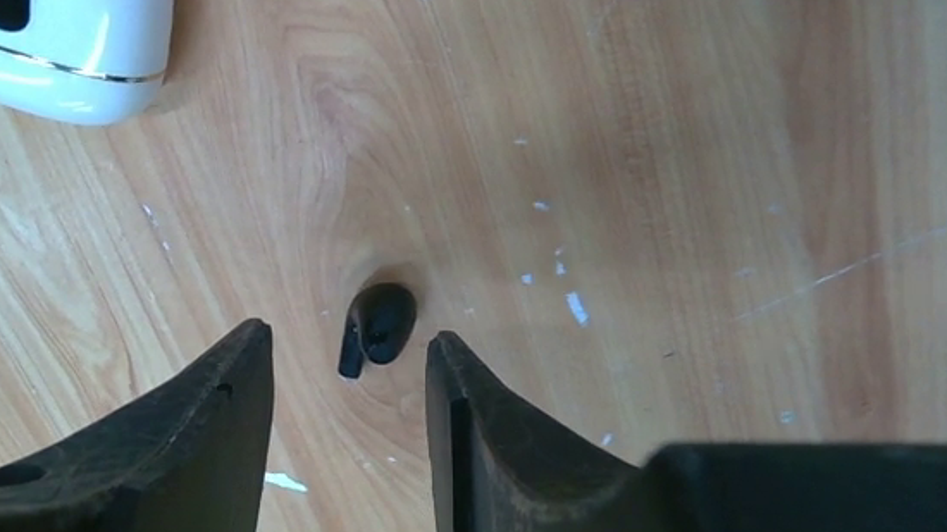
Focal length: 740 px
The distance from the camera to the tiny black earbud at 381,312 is 17 cm.
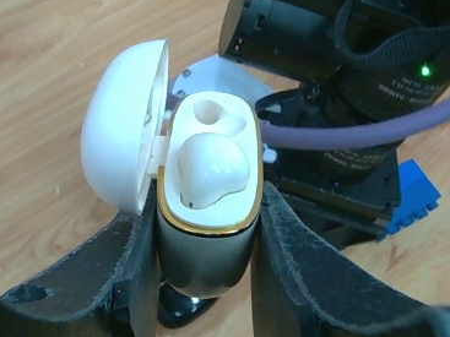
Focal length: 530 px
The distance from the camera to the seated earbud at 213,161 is 11 cm.
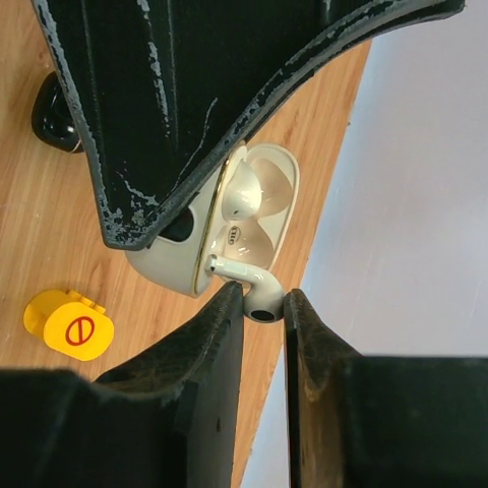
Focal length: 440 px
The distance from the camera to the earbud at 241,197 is 13 cm.
